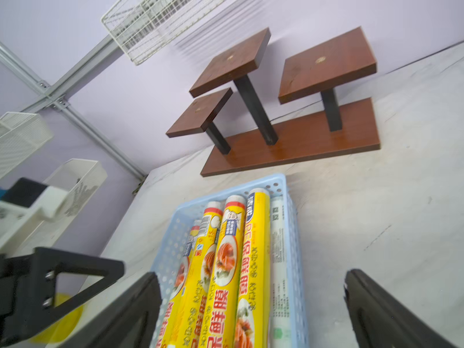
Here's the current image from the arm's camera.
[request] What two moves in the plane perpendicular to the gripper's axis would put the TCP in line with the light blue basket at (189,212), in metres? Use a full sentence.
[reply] Aligning the claw with the light blue basket at (189,212) in the gripper frame takes 0.137 m left and 0.179 m down.
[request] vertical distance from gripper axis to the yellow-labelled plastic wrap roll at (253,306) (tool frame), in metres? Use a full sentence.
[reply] The up/down offset of the yellow-labelled plastic wrap roll at (253,306) from the tool axis, in the end effector's frame, is 0.142 m down.
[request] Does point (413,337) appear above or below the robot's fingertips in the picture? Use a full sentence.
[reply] In the picture, point (413,337) is below the robot's fingertips.
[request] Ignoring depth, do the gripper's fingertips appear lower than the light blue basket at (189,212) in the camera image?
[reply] Yes.
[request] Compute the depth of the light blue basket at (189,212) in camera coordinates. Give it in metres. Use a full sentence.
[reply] The distance between the lens and the light blue basket at (189,212) is 0.427 m.
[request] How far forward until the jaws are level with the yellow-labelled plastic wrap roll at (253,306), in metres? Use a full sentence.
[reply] In the gripper's forward direction, the gap from the tips to the yellow-labelled plastic wrap roll at (253,306) measures 0.073 m.
